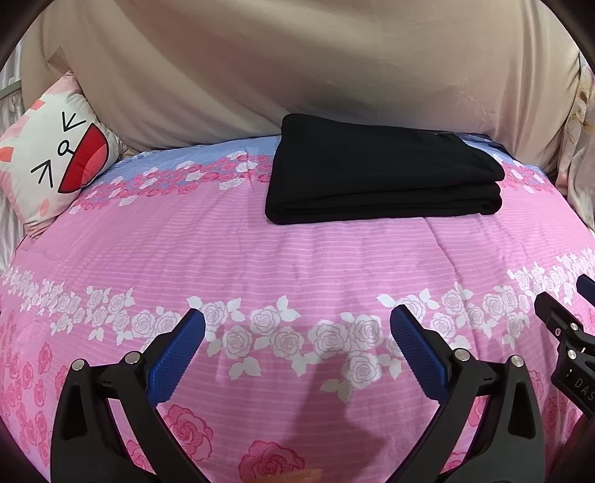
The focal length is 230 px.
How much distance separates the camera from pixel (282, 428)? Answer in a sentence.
Pixel (282, 428) is at a depth of 3.3 inches.

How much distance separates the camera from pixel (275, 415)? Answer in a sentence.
Pixel (275, 415) is at a depth of 3.5 inches.

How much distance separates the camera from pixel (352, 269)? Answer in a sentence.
Pixel (352, 269) is at a depth of 6.3 inches.

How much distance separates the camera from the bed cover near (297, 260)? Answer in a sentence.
The bed cover near (297, 260) is at a depth of 6.7 inches.

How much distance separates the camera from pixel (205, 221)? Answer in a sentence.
Pixel (205, 221) is at a depth of 8.6 inches.

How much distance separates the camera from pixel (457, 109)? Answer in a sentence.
Pixel (457, 109) is at a depth of 11.8 inches.

